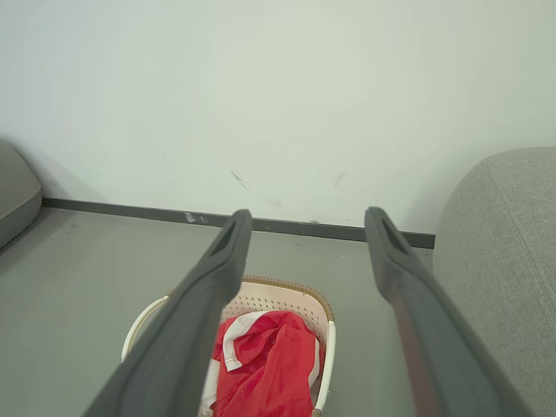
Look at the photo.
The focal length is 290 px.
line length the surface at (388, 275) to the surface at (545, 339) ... 0.223 metres
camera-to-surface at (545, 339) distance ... 0.199 metres
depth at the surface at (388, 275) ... 0.085 metres
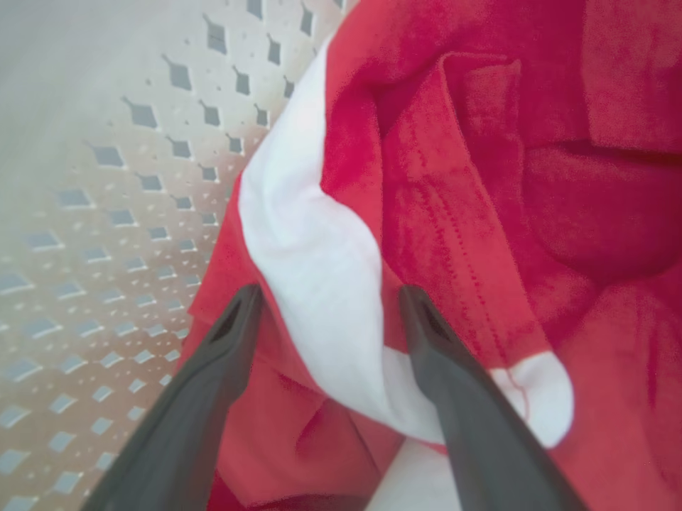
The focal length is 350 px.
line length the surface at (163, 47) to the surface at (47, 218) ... 0.064 metres
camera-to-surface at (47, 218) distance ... 0.106 metres
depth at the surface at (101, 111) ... 0.101 metres
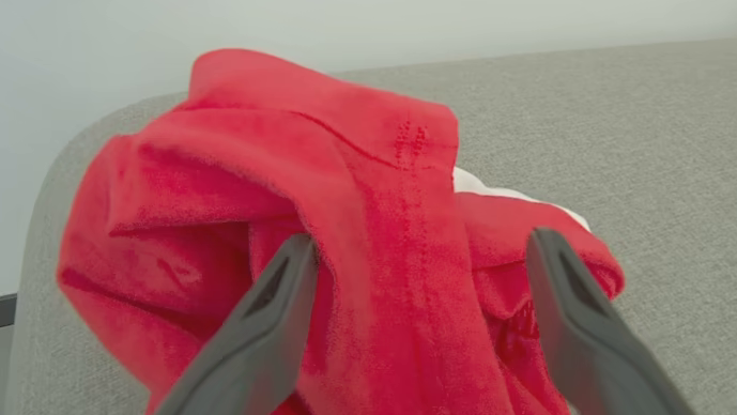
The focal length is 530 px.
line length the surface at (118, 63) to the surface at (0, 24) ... 0.085 metres
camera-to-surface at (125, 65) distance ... 0.476 metres
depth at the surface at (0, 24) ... 0.434 metres
